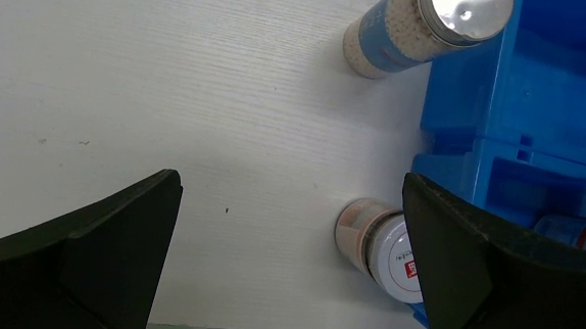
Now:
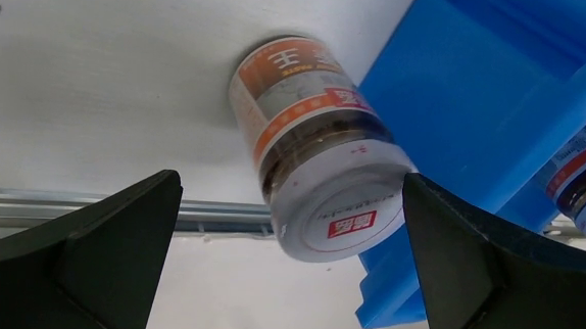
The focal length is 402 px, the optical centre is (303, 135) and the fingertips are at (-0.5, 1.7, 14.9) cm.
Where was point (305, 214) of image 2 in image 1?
[387, 257]
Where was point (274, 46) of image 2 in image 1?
[353, 204]
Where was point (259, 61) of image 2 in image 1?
[349, 212]
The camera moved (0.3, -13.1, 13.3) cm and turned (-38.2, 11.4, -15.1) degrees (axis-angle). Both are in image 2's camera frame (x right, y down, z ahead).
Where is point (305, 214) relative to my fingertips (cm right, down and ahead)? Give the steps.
In image 1: (387, 257)
Lens distortion: small
Corrected for the turn = (387, 257) rotated by (38.2, -11.4, 15.1) degrees = (307, -12)
Disparity in y = -12 - 214 = -226 px
Pixels from centre = -12 - 135 = -147 px
Depth = (focal length * move down - pixels from centre * move ahead) / disparity = (402 * (-13.1) - (-147) * 13.3) / (-226) = (-5266.2 - (-1955.1)) / (-226) = -3311.1 / (-226) = 14.7 cm
Right of the camera = (x - centre x) * depth / focal length = (305 - 303) * 14.7 / 402 = 0.1 cm
Down from the camera = (y - centre y) * depth / focal length = (214 - 135) * 14.7 / 402 = 2.9 cm
From the fingertips = (right, down, depth) - fingertips = (0.1, 2.9, 14.7) - (-0.5, 1.7, 14.9) = (0.6, 1.2, -0.2) cm
Would the fingertips close on that exact spot? yes
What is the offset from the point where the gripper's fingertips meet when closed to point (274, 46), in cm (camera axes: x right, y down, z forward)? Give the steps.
In image 1: (353, 204)
Lens distortion: small
Corrected for the turn = (353, 204) rotated by (38.2, -11.4, 15.1) degrees = (289, -79)
Disparity in y = -79 - 46 = -125 px
Pixels from centre = -79 - 135 = -214 px
Depth = (focal length * move down - pixels from centre * move ahead) / disparity = (402 * (-13.1) - (-214) * 13.3) / (-125) = (-5266.2 - (-2846.2)) / (-125) = -2420 / (-125) = 19.4 cm
Right of the camera = (x - centre x) * depth / focal length = (274 - 303) * 19.4 / 402 = -1.4 cm
Down from the camera = (y - centre y) * depth / focal length = (46 - 135) * 19.4 / 402 = -4.3 cm
From the fingertips = (right, down, depth) - fingertips = (-1.4, -4.3, 19.4) - (-0.5, 1.7, 14.9) = (-0.9, -6.0, 4.5) cm
Would the fingertips close on that exact spot? no
